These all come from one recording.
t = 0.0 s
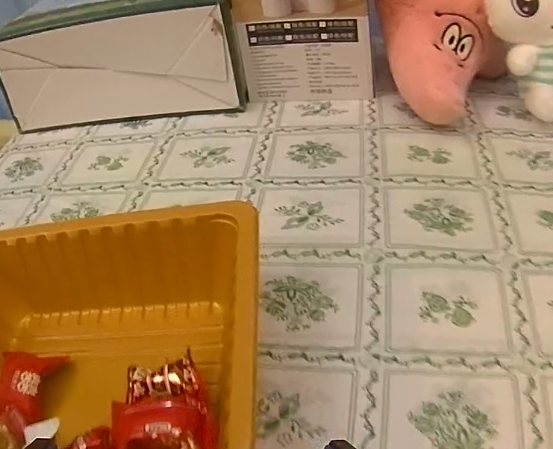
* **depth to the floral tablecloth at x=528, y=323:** 34.3 centimetres
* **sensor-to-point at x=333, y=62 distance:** 56.0 centimetres
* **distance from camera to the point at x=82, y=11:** 56.0 centimetres
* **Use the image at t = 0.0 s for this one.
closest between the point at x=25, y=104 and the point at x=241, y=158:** The point at x=241, y=158
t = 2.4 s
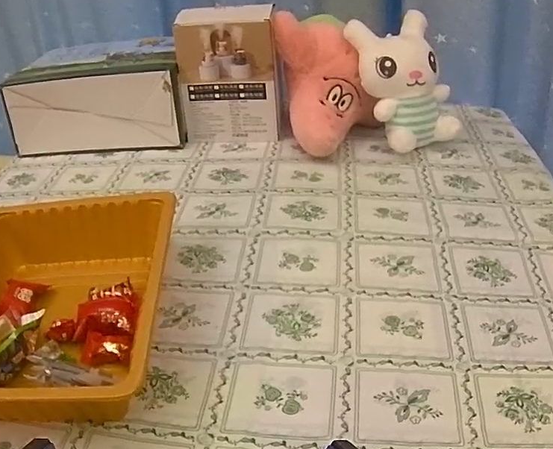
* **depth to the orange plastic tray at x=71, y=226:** 57.1 centimetres
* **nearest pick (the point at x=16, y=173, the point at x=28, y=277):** The point at x=28, y=277
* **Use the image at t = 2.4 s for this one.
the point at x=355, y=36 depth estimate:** 74.0 centimetres
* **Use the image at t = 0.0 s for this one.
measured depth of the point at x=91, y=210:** 48.1 centimetres
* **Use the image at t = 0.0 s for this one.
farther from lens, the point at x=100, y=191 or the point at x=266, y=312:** The point at x=100, y=191
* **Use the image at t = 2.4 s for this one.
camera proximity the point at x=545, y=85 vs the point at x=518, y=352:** The point at x=518, y=352
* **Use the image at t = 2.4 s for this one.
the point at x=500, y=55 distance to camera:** 89.9 centimetres
